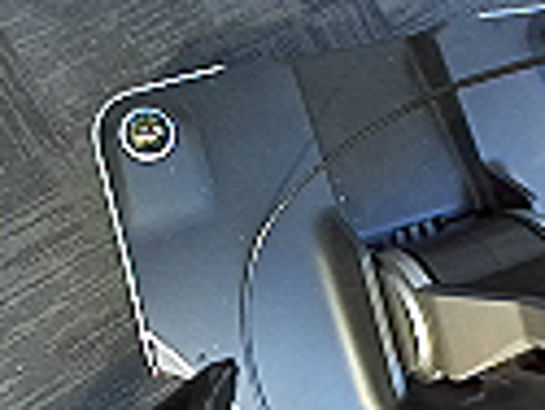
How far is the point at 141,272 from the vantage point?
15.32 inches

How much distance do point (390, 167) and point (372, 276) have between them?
0.160 m

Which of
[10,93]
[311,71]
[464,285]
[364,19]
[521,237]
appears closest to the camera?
[464,285]

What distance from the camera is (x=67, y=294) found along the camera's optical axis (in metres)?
0.643

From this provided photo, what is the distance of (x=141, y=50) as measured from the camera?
0.684 metres

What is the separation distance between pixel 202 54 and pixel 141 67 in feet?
0.353

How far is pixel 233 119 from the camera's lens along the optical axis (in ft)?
1.412

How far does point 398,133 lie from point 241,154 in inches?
8.17

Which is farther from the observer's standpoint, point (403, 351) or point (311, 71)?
point (311, 71)

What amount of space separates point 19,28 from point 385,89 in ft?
1.932

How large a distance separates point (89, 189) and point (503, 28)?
657 millimetres

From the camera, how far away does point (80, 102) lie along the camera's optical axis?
66.1 centimetres

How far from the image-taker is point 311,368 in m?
0.392

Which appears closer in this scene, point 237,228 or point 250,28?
point 237,228

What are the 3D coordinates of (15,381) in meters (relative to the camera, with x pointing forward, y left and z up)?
(0.621, 0.409, -0.282)

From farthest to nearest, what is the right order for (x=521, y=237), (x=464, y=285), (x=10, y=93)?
(x=10, y=93) > (x=521, y=237) > (x=464, y=285)

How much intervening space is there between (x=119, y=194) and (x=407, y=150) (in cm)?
34.0

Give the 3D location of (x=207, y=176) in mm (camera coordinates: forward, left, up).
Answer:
(414, 68, 30)

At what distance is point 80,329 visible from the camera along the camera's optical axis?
644 millimetres

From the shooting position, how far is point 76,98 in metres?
0.660

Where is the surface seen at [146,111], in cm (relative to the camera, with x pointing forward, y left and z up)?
(40.4, 12.9, 9.5)

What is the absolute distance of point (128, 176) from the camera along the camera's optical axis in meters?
0.401

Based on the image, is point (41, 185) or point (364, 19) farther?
point (364, 19)
